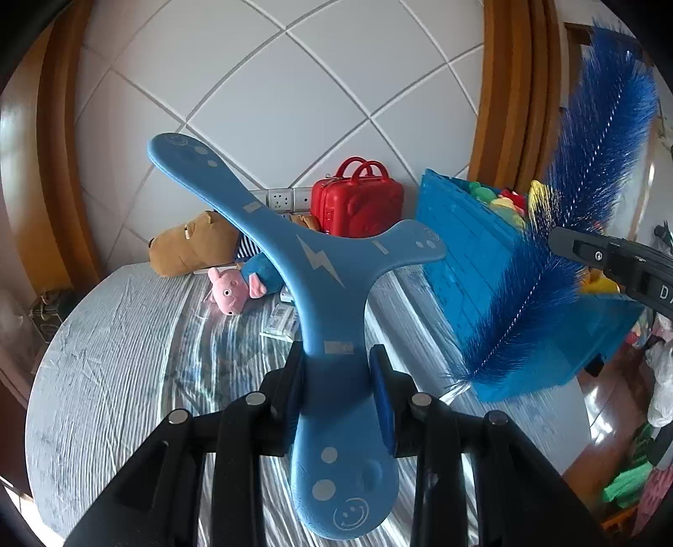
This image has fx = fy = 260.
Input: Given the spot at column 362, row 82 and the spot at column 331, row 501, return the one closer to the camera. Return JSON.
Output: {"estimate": "spot at column 331, row 501"}
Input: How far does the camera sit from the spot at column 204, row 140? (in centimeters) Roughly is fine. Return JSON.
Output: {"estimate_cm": 63}
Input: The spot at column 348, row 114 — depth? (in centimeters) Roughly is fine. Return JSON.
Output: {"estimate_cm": 71}
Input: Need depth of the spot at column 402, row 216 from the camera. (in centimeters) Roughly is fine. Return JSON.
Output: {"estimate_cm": 97}
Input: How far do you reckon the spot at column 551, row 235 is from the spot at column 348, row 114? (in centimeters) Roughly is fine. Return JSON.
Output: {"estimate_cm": 79}
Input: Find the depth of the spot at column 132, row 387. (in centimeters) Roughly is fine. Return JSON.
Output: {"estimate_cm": 36}
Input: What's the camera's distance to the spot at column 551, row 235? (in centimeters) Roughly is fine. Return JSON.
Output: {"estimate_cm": 12}
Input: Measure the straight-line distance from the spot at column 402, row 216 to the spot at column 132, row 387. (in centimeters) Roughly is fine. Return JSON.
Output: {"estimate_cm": 102}
